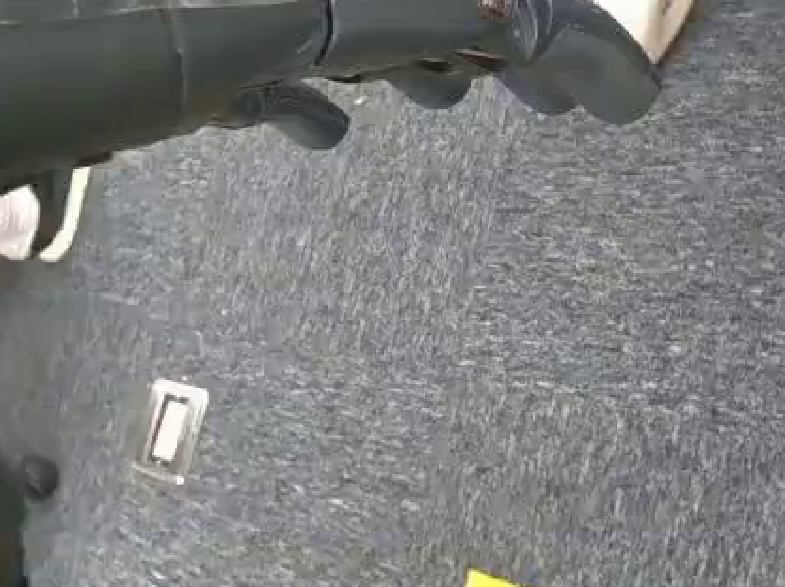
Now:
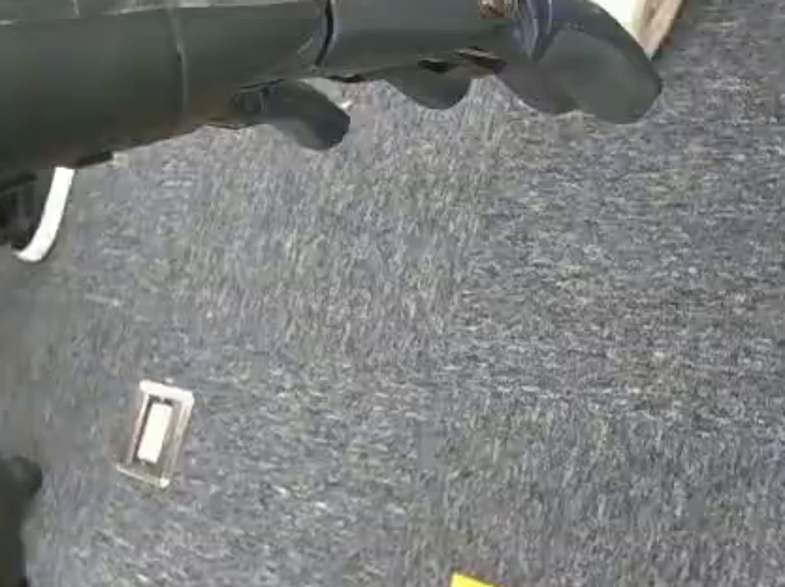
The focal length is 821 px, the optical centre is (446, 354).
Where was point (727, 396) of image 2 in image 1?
[745, 389]
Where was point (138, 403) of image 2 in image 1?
[153, 402]
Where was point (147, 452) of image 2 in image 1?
[163, 450]
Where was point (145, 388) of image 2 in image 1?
[161, 386]
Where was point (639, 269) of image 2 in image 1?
[654, 263]
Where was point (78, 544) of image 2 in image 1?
[94, 542]
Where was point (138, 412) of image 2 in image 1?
[153, 411]
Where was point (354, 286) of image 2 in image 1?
[369, 283]
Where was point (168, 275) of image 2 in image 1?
[183, 273]
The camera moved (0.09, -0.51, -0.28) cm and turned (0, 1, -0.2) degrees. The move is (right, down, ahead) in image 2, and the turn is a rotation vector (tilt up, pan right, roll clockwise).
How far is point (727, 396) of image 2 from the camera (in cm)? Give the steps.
Same point in image 1: (745, 389)
Lens distortion: small
Without the rotation = (745, 389) rotated by (0, -1, 0.2) degrees = (729, 390)
Shift in y = 390 - 396 = -6 px, too small to triangulate
Depth ≈ 66.5 cm
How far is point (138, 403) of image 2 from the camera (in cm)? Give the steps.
Same point in image 1: (153, 402)
Lens distortion: small
Without the rotation = (153, 402) rotated by (0, -1, 0.2) degrees = (137, 401)
Shift in y = 401 - 403 = -2 px, too small to triangulate
Depth ≈ 114.5 cm
